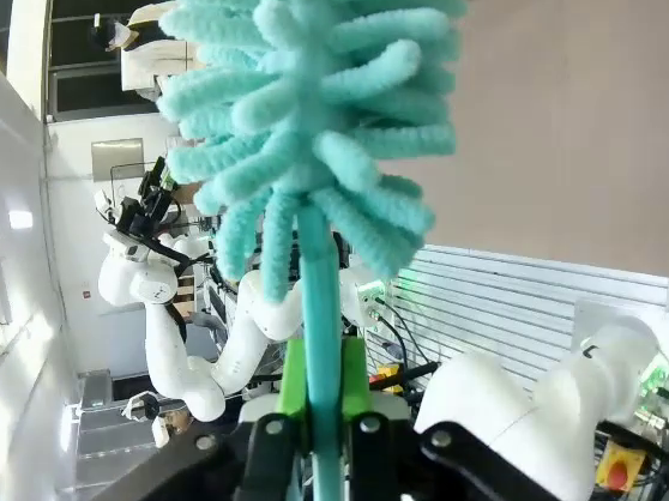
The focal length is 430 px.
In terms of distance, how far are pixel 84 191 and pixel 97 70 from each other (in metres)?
1.531

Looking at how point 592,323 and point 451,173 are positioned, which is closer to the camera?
point 592,323

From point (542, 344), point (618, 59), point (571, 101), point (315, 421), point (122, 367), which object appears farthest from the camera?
point (122, 367)

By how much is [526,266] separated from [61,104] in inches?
210.26

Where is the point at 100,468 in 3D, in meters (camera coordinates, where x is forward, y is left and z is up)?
(3.990, 2.646, -2.479)

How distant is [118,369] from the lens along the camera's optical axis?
5.430 m

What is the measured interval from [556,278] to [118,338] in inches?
232.91

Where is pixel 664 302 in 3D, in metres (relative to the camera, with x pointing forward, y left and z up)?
(0.444, -0.429, -0.067)

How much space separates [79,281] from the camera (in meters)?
4.994

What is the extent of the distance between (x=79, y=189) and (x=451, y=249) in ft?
17.354

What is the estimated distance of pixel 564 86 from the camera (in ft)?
1.902

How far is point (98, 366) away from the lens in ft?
17.393

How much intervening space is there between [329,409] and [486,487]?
2.11 inches

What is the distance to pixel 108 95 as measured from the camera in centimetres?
455.7

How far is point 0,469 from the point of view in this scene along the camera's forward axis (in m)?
1.980

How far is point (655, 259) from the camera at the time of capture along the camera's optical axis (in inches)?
18.07

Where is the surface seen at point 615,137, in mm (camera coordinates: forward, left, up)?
(505, -395, 158)

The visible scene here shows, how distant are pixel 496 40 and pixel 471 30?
0.082 meters

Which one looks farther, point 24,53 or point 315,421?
point 24,53

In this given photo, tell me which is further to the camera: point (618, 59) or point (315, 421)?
point (618, 59)

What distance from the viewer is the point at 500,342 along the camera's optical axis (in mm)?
728

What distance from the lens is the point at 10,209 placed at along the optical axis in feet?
9.139

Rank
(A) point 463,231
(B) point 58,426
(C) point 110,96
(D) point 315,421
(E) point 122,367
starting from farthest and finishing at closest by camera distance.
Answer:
(E) point 122,367 → (C) point 110,96 → (B) point 58,426 → (A) point 463,231 → (D) point 315,421
